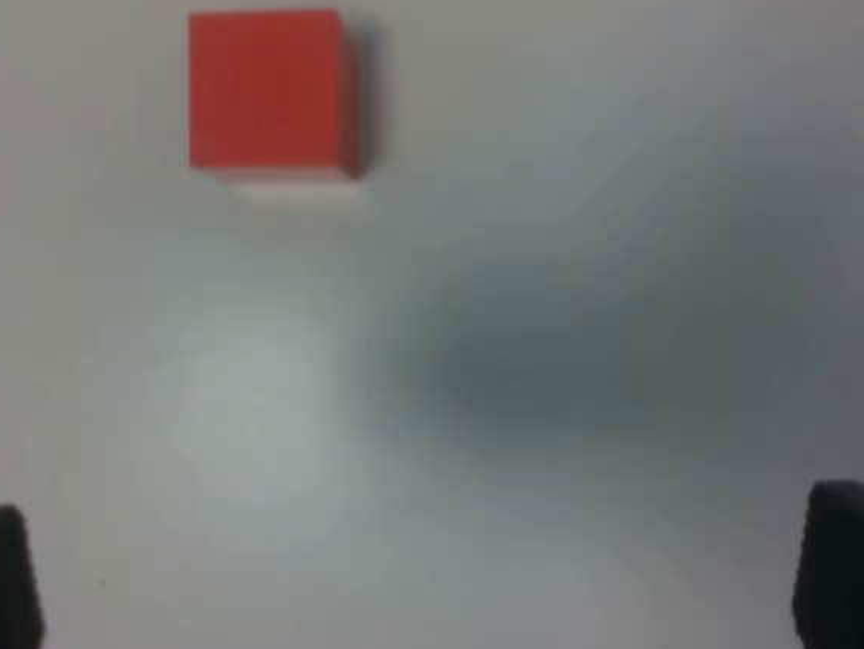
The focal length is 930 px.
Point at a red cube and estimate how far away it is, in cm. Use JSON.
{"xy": [274, 72], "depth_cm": 24.4}
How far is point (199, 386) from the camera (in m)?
0.282
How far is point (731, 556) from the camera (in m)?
0.268
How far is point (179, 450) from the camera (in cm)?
28.2
